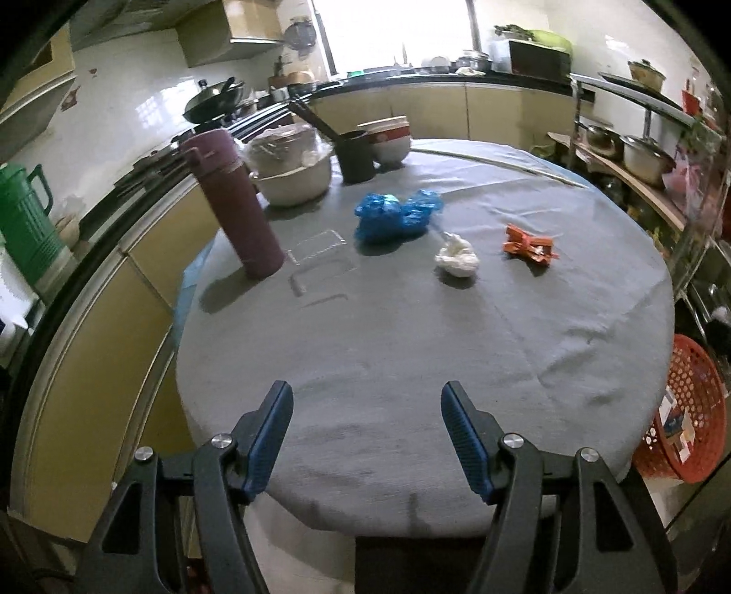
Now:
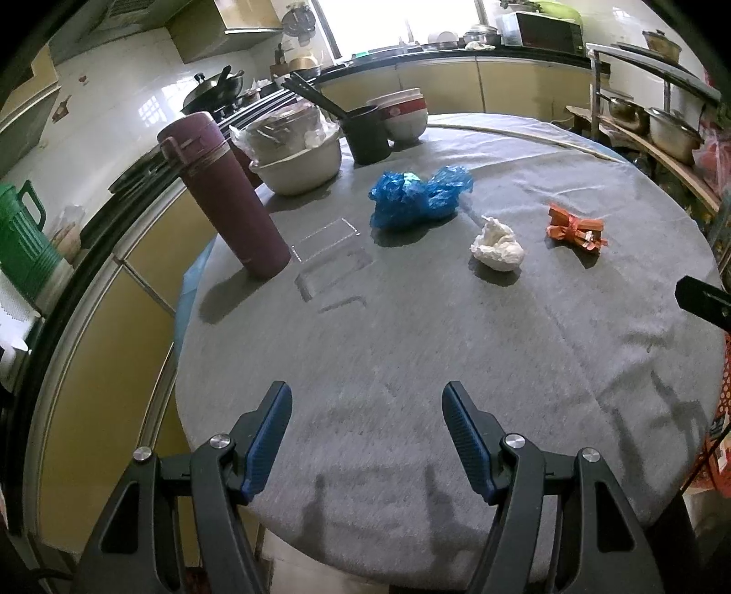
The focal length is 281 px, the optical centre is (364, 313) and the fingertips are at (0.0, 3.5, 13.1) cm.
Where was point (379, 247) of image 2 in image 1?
[361, 256]
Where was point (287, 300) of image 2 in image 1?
[280, 296]
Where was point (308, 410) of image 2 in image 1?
[297, 386]
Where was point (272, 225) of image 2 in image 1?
[270, 232]
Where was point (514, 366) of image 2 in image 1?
[465, 351]
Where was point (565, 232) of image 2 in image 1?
[519, 247]
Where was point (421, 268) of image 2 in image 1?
[395, 273]
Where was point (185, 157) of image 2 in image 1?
[206, 167]
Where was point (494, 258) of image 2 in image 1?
[454, 266]
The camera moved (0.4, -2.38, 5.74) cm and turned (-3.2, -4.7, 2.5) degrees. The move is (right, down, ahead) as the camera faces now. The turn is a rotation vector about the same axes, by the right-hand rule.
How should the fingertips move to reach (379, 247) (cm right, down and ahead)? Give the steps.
Match in image 1: (361, 256)
Lens distortion: small
Corrected for the turn = (361, 256) rotated by (3.2, 4.7, -2.5) degrees = (381, 239)
Parallax in y = 239 - 247 = -8 px, too small to triangulate
Depth: about 31.3 cm
Right of the camera: about 1.6 cm
Down from the camera: about -7.5 cm
From the fingertips = (right, down, depth) - fingertips = (1.6, -7.5, 31.3) - (0.0, 3.5, 13.1) = (1.6, -11.0, 18.2) cm
Between the fingers? no
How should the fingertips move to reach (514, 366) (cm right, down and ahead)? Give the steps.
Match in image 1: (465, 351)
Lens distortion: too large to triangulate
Depth: about 19.1 cm
Right of the camera: about 11.4 cm
Down from the camera: about 4.0 cm
From the fingertips = (right, down, depth) - fingertips = (11.4, 4.0, 19.1) - (0.0, 3.5, 13.1) = (11.4, 0.5, 6.0) cm
Between the fingers? no
